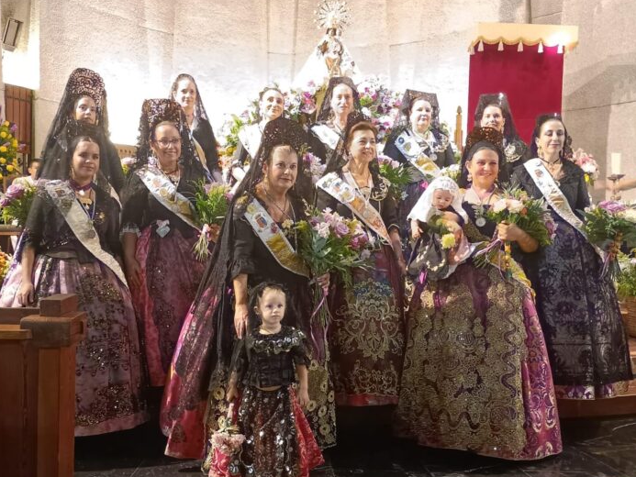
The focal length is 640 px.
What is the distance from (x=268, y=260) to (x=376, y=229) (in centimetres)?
76

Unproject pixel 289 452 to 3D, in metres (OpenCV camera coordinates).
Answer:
(-0.13, 1.00, 2.97)

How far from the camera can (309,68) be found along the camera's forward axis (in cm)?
609

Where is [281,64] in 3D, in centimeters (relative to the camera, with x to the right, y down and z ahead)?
(-60, -286, 1048)

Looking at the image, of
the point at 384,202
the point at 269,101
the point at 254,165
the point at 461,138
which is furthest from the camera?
the point at 461,138

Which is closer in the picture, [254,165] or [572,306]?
[254,165]

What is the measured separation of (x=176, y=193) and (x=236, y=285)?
962mm

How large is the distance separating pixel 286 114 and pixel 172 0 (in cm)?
582

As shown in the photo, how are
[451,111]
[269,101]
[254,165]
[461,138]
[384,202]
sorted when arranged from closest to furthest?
[254,165], [384,202], [269,101], [461,138], [451,111]

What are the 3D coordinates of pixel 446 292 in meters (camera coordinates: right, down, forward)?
(0.70, 0.29, 3.50)

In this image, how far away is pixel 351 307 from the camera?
355cm

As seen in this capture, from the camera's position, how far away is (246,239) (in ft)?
10.2

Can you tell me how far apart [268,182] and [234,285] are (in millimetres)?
543

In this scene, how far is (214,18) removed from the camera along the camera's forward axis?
992 cm

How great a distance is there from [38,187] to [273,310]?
148 centimetres

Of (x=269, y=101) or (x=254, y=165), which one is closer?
(x=254, y=165)

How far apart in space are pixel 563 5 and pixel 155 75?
5.90 metres

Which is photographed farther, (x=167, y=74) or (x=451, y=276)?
(x=167, y=74)

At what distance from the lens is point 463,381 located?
134 inches

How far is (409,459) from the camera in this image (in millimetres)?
3449

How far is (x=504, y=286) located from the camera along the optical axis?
3413 millimetres

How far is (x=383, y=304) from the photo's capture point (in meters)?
3.58

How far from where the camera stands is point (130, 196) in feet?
12.3
